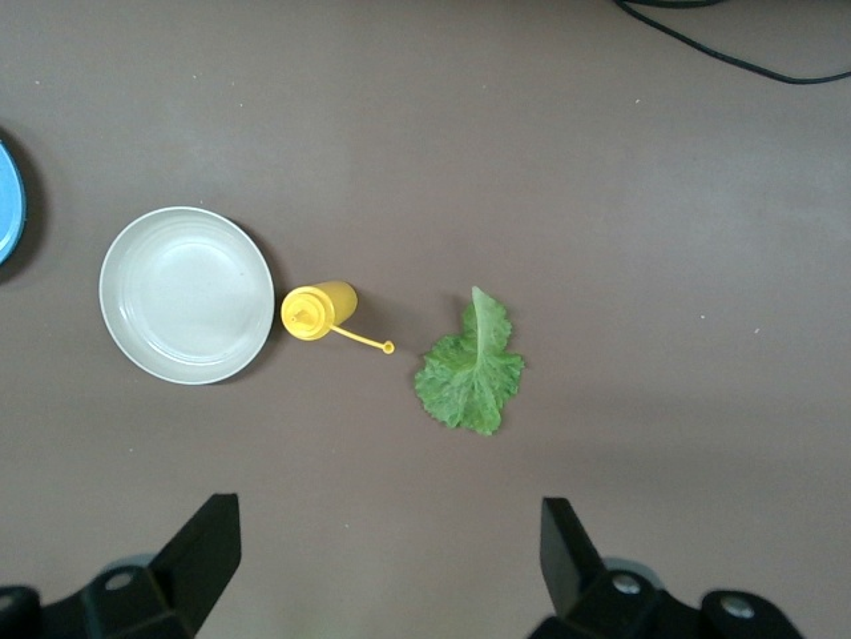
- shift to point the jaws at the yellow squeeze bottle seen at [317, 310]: 3.2 inches to the left and 1.4 inches up
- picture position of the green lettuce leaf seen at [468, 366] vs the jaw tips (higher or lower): Higher
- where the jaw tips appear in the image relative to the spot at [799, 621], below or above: Above
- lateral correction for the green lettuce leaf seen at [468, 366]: Right
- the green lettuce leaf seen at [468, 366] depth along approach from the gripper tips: 16.2 inches
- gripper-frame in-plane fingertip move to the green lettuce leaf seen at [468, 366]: 2.3 inches to the right and 1.5 inches down
